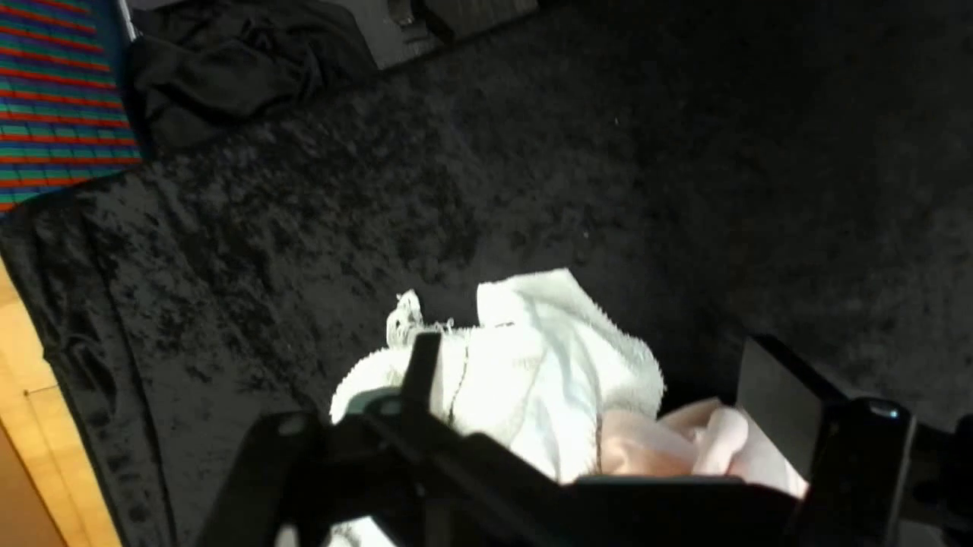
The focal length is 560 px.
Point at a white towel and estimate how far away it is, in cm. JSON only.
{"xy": [545, 367], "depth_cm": 27.8}
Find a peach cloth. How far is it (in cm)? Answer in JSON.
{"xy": [654, 447], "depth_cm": 27.1}
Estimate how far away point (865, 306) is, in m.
0.324
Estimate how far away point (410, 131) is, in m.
0.365
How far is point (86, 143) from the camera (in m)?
1.150
